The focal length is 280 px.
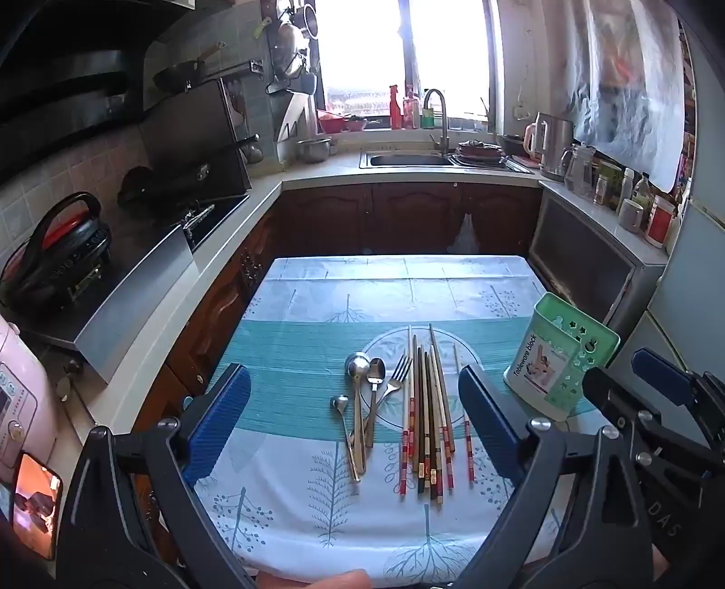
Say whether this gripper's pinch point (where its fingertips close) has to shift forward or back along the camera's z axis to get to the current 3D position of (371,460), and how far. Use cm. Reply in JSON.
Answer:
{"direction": "forward", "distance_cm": 16.6}

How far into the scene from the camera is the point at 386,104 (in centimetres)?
135.2

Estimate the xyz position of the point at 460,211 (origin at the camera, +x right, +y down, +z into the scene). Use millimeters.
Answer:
(417, -293, 1027)

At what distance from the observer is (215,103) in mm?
672

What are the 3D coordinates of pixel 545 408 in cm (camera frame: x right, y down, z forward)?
(27.5, 17.9, 30.4)

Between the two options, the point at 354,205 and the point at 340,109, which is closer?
the point at 354,205

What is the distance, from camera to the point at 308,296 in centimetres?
57.2

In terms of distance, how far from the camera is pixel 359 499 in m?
0.254

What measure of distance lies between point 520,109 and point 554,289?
106.1 cm

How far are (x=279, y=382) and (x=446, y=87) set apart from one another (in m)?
1.681

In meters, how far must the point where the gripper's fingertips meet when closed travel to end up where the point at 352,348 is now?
0.329

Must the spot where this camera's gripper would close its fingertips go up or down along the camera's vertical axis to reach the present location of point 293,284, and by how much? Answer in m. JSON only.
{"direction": "up", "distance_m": 0.037}

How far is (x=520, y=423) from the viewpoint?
0.223 feet

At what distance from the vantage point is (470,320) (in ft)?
1.577

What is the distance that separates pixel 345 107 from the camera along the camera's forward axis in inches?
54.30

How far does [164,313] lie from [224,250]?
0.219 m

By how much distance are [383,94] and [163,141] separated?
46.70 inches

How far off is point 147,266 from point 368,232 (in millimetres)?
833

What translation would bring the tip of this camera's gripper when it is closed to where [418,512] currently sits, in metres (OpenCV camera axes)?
(0.072, 0.225, 0.103)

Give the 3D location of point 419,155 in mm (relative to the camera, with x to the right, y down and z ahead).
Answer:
(319, -646, 1248)

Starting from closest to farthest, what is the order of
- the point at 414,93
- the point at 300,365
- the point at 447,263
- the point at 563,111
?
the point at 300,365
the point at 447,263
the point at 563,111
the point at 414,93

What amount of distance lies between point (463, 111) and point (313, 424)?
1.693 meters

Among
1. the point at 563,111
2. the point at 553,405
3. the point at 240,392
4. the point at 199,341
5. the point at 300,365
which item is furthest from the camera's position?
the point at 563,111

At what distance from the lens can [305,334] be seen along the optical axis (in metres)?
0.485

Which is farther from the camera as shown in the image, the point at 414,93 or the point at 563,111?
the point at 414,93

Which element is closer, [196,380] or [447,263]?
[196,380]

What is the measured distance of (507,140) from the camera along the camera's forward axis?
118.1cm
